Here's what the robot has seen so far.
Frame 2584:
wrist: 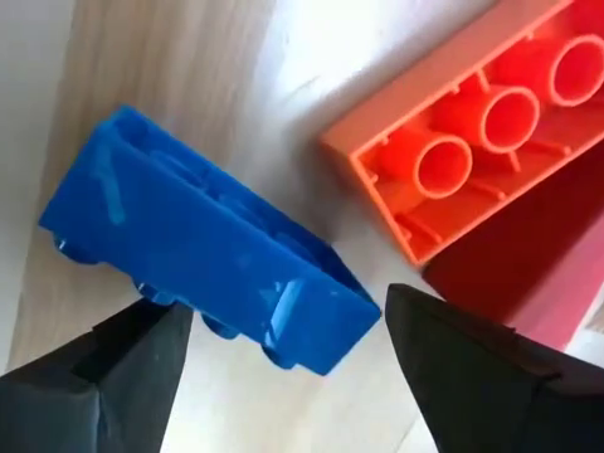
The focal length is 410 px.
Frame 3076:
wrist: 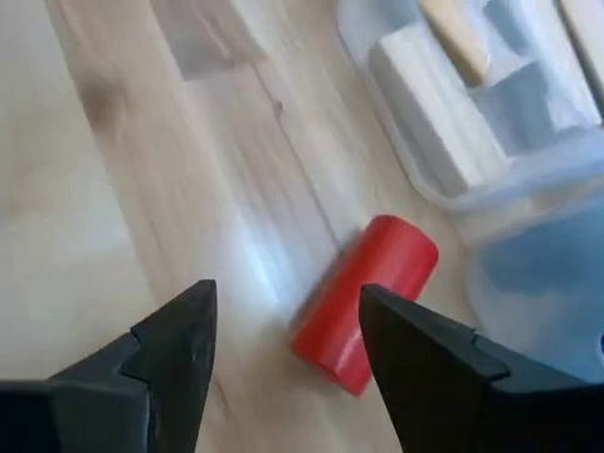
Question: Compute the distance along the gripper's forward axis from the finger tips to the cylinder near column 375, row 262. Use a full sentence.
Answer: In the pointing direction, the distance still to close between the jaws and the cylinder near column 375, row 262 is 3.2 centimeters.

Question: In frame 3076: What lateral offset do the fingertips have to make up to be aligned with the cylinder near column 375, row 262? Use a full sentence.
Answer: The lateral move that lines the hand up with the cylinder near column 375, row 262 is 3.1 centimeters right.

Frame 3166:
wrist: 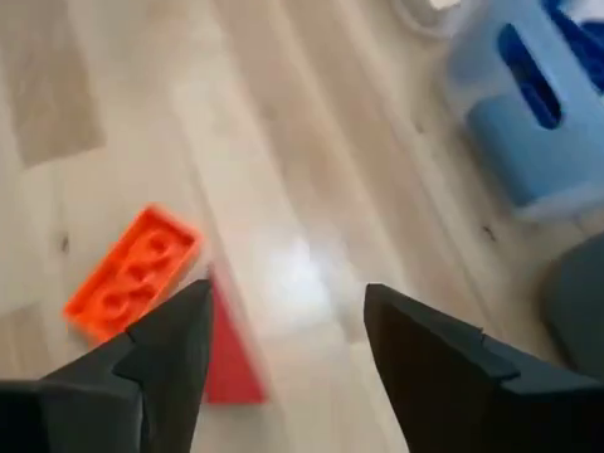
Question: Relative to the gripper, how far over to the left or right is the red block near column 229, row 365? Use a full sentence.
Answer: The left/right gap between the gripper fingers and the red block near column 229, row 365 measures 2.1 centimeters left.

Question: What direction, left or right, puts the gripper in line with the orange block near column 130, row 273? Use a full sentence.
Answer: The lateral correction needed for the orange block near column 130, row 273 is to the left.

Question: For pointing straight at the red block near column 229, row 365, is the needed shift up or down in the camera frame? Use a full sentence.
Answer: In the camera picture, the vertical way to aim at the red block near column 229, row 365 is down.

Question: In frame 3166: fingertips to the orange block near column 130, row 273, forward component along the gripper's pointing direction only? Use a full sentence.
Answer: Looking down the gripper's axis, the fingertips are behind the orange block near column 130, row 273 by 7.6 centimeters.

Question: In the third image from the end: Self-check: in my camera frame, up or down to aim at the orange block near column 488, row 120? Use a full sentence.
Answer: As shown by the wrist cam, the gripper reaches the orange block near column 488, row 120 in aim by moving up.

